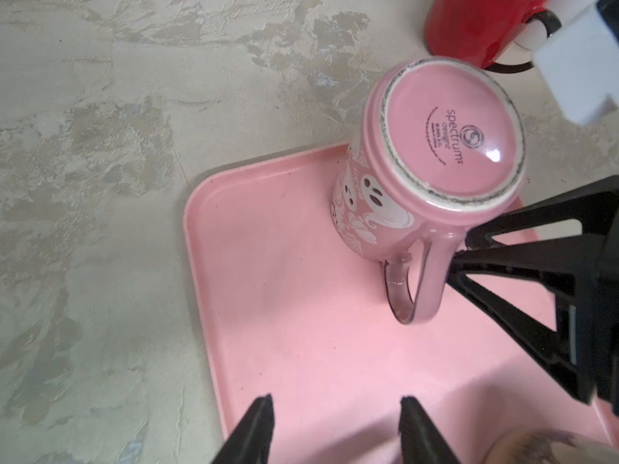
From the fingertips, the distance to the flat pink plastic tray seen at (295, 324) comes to 5.2 inches.
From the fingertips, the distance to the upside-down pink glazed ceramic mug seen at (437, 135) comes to 4.2 inches.
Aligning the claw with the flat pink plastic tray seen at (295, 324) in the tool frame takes 1.1 inches left and 3.2 inches down.
